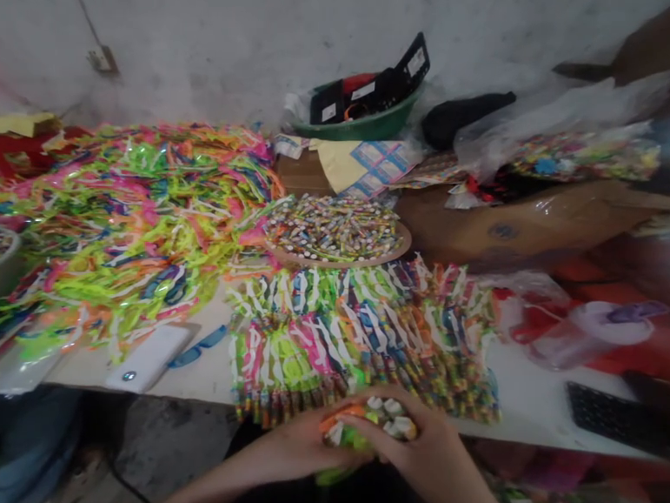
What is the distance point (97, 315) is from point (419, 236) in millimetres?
805

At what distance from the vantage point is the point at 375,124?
2.318 ft

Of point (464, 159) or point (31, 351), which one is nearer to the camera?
point (31, 351)

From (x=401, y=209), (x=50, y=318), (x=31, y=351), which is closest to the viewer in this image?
(x=31, y=351)

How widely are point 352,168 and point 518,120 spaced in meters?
0.36

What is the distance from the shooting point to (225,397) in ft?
1.31

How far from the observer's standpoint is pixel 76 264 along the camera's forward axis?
1.957ft

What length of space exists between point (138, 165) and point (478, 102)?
3.056 ft

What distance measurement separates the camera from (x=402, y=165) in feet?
2.64

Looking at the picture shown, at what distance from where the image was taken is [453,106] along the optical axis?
761mm

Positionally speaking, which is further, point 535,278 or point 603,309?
point 535,278

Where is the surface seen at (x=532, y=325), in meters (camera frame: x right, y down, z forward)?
(0.419, 0.213, 0.639)

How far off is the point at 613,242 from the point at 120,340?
125.4 centimetres

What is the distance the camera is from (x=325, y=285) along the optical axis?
0.59m

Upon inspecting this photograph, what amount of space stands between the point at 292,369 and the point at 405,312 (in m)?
0.24

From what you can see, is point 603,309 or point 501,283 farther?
point 501,283

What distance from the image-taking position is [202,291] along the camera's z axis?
609mm

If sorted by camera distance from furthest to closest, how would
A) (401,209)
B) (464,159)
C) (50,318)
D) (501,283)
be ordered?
(401,209)
(501,283)
(464,159)
(50,318)

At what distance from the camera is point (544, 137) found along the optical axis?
0.63 meters

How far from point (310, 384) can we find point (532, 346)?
45.2 cm

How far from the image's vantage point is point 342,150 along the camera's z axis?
0.75 meters

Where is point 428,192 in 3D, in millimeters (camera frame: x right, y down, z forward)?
(239, -203, 781)

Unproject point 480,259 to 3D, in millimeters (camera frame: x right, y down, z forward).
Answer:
(327, 28, 678)
